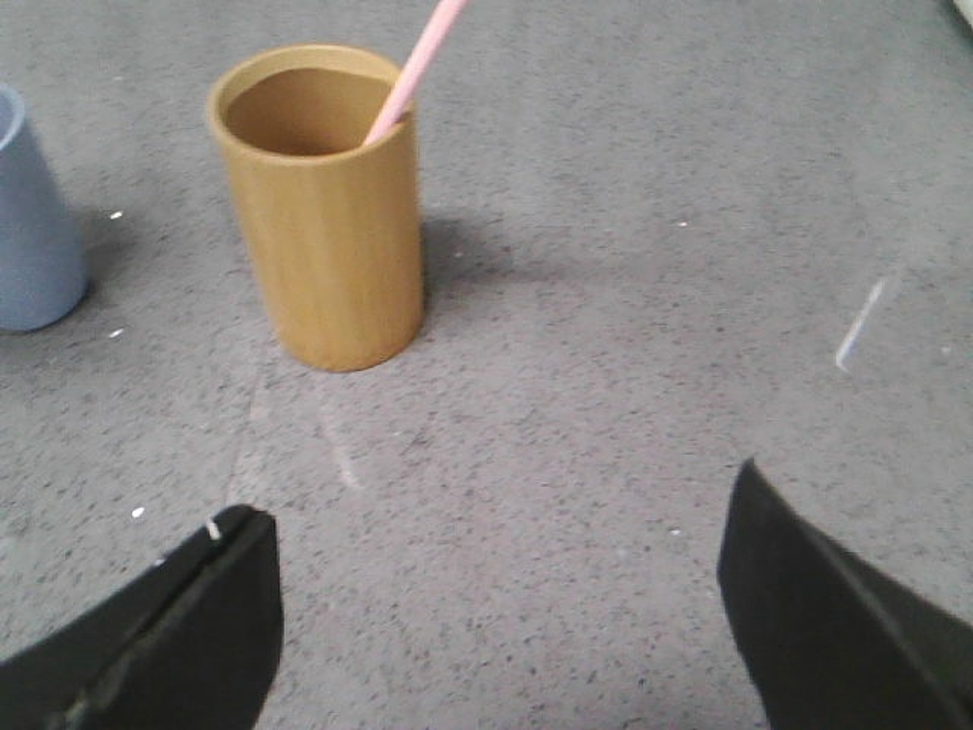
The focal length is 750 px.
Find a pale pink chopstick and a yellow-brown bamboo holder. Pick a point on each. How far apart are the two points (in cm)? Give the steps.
Pale pink chopstick: pixel (414, 64), depth ≈ 26.8 cm
Yellow-brown bamboo holder: pixel (326, 204), depth ≈ 29.0 cm
Difference in the image plane ≈ 5.8 cm
Depth difference = 29.0 - 26.8 = 2.2 cm
Total distance = sqrt(difference in the image plane^2 + depth difference^2) = sqrt(5.8^2 + 2.2^2) = 6.2 cm
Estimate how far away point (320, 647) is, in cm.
29.7
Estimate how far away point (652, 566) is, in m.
0.318
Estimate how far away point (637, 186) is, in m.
0.469
